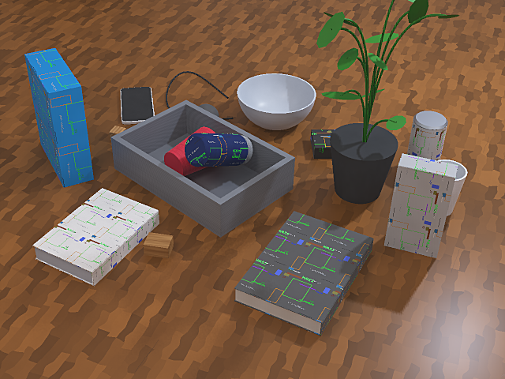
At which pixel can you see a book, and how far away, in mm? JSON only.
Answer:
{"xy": [96, 236], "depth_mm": 1270}

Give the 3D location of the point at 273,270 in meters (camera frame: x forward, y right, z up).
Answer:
(1.215, 0.034, -0.133)

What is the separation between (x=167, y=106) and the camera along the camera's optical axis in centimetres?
166.9

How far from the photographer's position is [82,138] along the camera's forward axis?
1.385 meters

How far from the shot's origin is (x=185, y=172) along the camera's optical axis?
141.5 cm

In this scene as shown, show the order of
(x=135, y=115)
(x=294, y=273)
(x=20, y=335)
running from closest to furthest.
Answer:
(x=20, y=335) < (x=294, y=273) < (x=135, y=115)

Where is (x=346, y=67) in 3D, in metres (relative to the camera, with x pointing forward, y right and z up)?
(1.178, 0.149, 0.194)

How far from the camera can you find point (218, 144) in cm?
134.8

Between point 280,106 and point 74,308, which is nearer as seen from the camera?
point 74,308

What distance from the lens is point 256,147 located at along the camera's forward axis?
1.442 m

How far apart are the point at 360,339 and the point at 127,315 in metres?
0.367

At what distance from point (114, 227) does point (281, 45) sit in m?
0.839

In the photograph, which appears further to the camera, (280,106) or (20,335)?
(280,106)

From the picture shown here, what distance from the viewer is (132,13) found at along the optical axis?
6.775 ft

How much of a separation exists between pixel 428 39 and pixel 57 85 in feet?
3.524

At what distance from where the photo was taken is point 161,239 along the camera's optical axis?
50.32 inches

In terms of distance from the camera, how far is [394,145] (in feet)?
4.475

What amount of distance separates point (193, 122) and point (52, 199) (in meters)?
0.337
